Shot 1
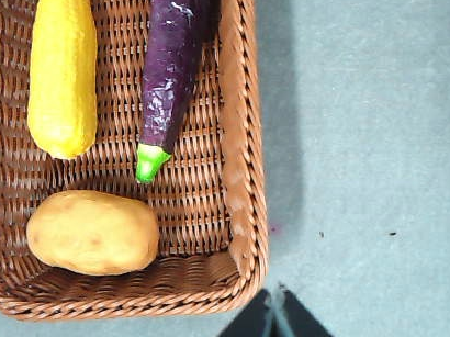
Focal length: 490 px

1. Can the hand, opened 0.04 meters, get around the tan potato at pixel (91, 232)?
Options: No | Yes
No
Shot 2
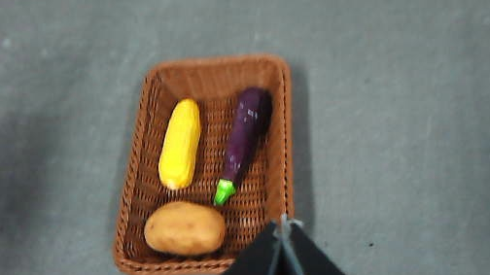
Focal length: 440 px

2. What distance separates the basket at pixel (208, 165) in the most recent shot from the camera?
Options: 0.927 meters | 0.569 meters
0.569 meters
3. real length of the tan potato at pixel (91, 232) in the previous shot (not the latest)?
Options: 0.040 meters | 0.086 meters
0.086 meters
